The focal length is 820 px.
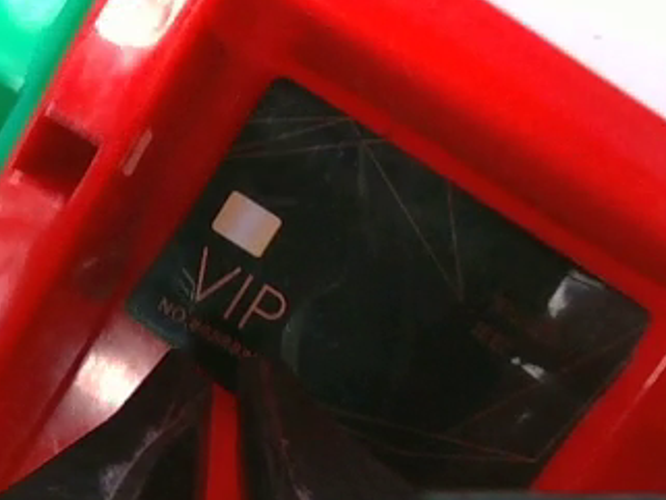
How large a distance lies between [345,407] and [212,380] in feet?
0.09

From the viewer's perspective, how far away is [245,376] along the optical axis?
0.405 ft

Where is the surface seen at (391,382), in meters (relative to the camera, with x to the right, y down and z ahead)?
(0.011, 0.025, 0.158)

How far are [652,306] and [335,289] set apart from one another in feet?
0.19

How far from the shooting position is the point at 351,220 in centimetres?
14.9

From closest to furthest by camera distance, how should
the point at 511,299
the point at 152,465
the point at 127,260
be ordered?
the point at 152,465, the point at 127,260, the point at 511,299

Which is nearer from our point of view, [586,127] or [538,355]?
[586,127]

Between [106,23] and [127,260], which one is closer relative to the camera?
[106,23]

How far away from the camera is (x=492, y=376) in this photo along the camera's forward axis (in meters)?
0.16

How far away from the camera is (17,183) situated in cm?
9.0

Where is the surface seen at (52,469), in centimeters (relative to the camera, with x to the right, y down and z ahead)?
(-3.0, 2.4, 8.4)

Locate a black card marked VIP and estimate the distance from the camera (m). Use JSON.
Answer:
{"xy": [395, 316], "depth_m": 0.155}

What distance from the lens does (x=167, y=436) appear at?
0.10 meters

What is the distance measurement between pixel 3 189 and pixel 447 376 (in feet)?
0.31

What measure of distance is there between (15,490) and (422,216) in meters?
0.09

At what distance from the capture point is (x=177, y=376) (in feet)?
0.40

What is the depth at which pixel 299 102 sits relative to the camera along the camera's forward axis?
0.14 meters

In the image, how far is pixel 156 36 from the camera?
8.8 cm

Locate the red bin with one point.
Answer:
(96,293)
